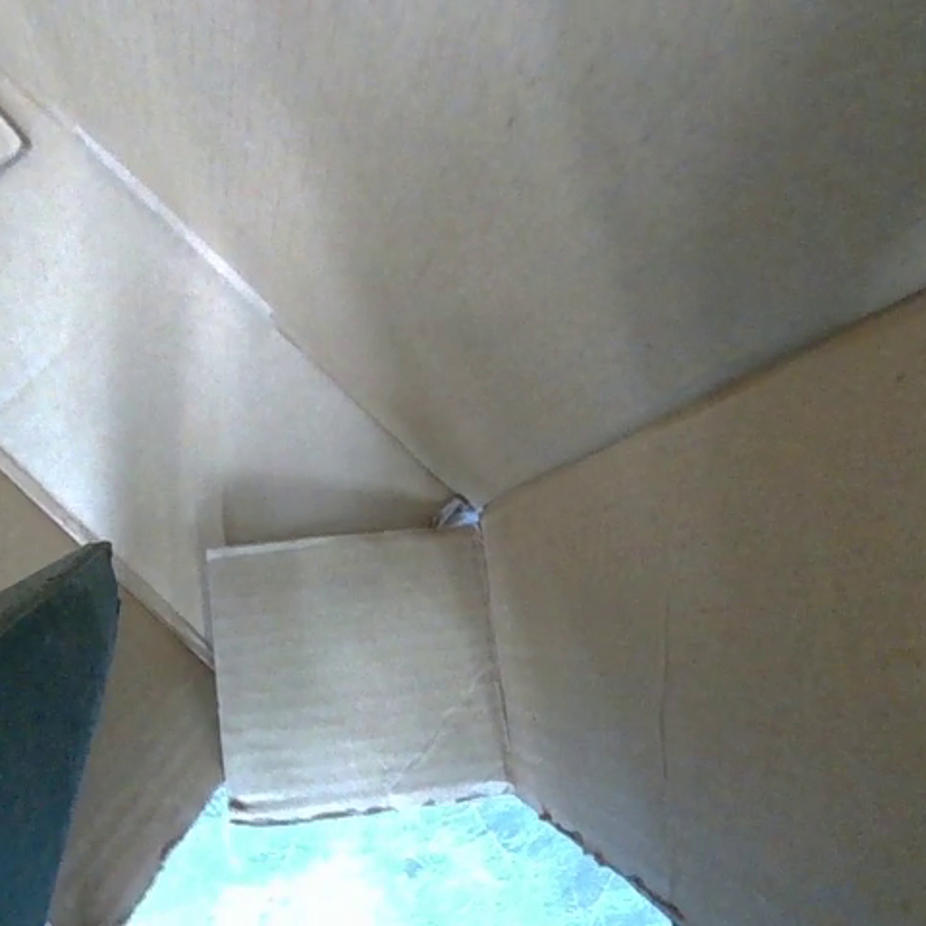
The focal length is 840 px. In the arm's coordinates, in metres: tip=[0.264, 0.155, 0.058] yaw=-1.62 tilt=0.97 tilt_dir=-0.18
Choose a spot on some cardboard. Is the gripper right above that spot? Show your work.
Cardboard: pixel (354, 641)
Where the gripper would land: (320, 552)
Offset right in the image: about 0.008 m
Offset up in the image: about -0.021 m
Image right, in the arm's axes = (cos(yaw), sin(yaw)) = (cos(-1.62), sin(-1.62)) = (-0.049, -0.999)
Image up, in the arm's axes = (-sin(yaw), cos(yaw)) = (0.999, -0.049)
Move = offset right * image right + offset up * image up = 0.008 * (-0.049, -0.999) + (-0.021) * (0.999, -0.049) = (-0.021, -0.007) m
Target = tip + move = (0.264, 0.155) + (-0.021, -0.007) = (0.243, 0.148) m
Length of the move = sqrt((-0.021)^2 + (-0.007)^2) = 0.022 m
Lined up (within 0.02 m)? 0.022 >= 0.02, so no
